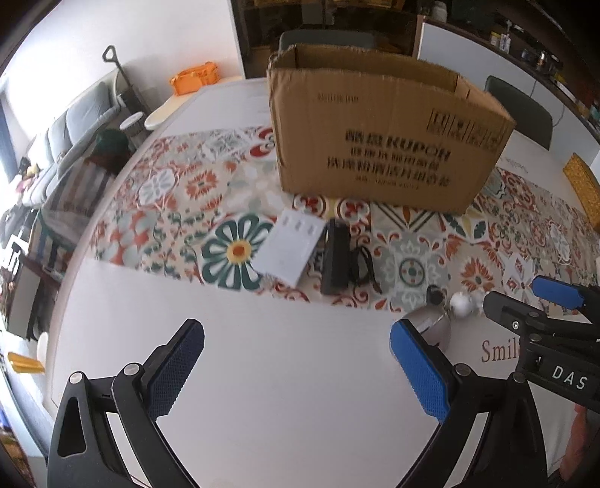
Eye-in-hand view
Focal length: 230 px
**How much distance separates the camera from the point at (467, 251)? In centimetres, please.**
~22.6 centimetres

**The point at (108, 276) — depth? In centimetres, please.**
~23.4 centimetres

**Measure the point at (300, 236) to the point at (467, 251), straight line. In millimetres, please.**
~200 millimetres

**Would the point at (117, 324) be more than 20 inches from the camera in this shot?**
nope

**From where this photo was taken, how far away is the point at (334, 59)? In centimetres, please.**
~22.7 centimetres

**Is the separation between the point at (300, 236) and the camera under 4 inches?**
nope

